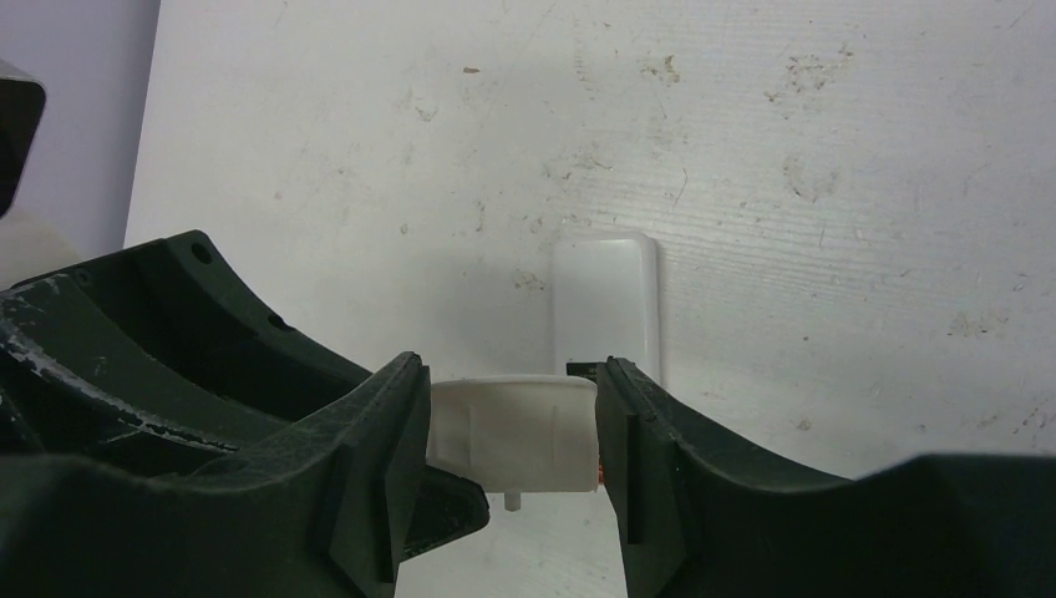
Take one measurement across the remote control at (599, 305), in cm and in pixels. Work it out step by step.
Real size ~ 5.5 cm
Edge pixels: (551, 307), (657, 304)
Size in the image = sqrt((657 - 551)**2 + (307 - 304)**2) = 106 px
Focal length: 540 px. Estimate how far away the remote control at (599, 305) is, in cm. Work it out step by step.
Depth = focal length * real size / size in the image = 540 * 5.5 / 106 = 28.0 cm
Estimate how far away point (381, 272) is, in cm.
37.1
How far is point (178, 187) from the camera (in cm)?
49.9
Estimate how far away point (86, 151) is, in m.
0.521
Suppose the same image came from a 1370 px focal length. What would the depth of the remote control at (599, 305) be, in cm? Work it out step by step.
Depth = focal length * real size / size in the image = 1370 * 5.5 / 106 = 71.1 cm
